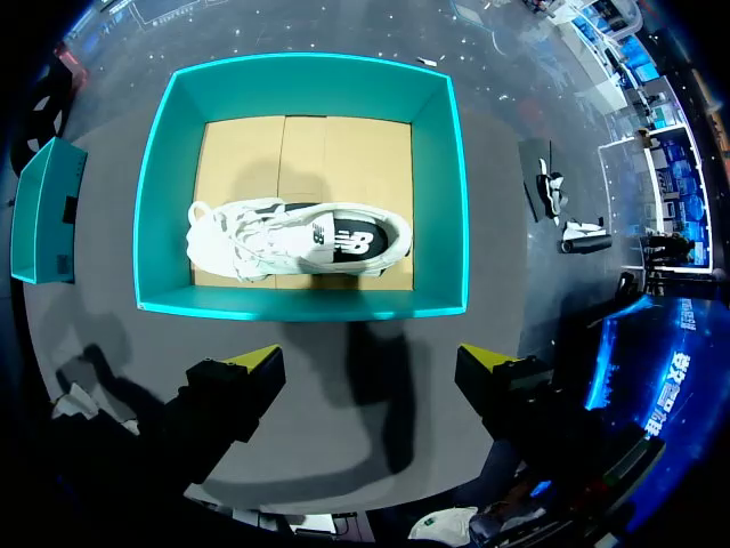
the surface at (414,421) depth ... 40 cm.
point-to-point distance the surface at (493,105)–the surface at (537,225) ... 95 cm.
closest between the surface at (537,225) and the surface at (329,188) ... The surface at (329,188).
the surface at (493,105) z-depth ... 133 cm.
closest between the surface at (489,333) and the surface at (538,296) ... The surface at (489,333).
